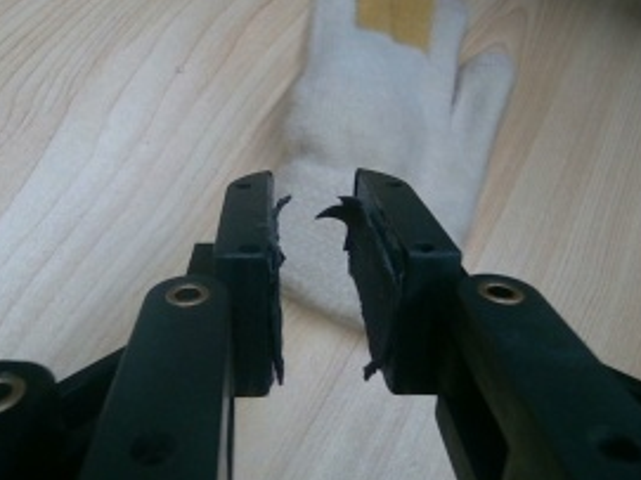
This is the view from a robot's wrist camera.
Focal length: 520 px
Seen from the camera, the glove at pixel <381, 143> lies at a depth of 20 cm.
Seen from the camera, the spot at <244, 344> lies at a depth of 8 cm.
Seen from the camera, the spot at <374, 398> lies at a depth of 18 cm.
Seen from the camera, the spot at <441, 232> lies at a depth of 9 cm.
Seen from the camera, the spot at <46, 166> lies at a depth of 18 cm.
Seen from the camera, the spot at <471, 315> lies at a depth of 7 cm.
